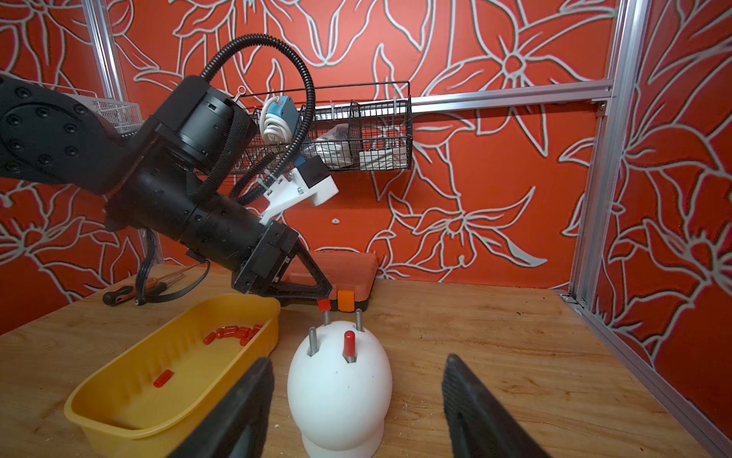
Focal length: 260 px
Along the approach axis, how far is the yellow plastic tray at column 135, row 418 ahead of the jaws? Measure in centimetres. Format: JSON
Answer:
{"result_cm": 12.5}
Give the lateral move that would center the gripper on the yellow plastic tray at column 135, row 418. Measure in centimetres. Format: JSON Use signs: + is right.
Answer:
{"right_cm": -28.9}
